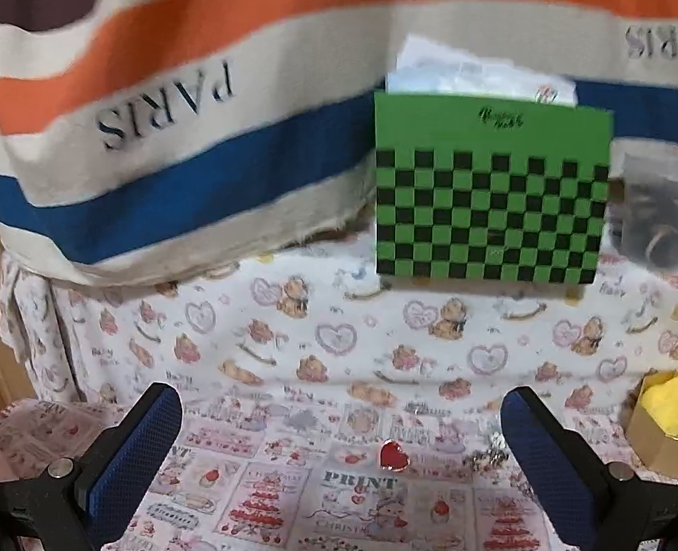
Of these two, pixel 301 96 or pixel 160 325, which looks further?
pixel 160 325

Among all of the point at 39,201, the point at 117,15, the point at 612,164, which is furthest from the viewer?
the point at 612,164

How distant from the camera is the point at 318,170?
0.308m

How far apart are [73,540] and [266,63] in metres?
0.295

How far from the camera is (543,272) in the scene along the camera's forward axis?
25.1 centimetres

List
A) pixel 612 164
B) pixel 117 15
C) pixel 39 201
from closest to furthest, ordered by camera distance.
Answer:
1. pixel 117 15
2. pixel 39 201
3. pixel 612 164

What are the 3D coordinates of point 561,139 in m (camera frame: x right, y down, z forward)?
(0.151, -0.092, 0.214)

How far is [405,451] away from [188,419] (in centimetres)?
20.0

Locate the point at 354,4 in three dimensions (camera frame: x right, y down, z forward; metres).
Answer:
(0.012, -0.221, 0.252)

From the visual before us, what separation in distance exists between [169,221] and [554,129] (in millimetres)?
302

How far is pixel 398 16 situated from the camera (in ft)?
0.965

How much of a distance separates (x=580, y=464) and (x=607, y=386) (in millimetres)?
316

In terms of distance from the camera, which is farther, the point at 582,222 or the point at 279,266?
the point at 279,266

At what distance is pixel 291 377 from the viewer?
0.347 metres

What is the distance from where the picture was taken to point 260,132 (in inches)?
10.75

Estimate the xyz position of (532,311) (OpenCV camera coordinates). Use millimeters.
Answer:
(159, 29, 282)

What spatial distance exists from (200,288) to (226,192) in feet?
0.325

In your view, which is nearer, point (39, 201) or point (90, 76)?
point (90, 76)

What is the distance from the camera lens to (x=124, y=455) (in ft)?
0.228

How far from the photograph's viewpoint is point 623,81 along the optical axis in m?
0.281

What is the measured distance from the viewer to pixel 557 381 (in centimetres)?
29.8

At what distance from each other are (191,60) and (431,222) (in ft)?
0.750

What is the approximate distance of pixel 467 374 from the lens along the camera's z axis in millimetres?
308
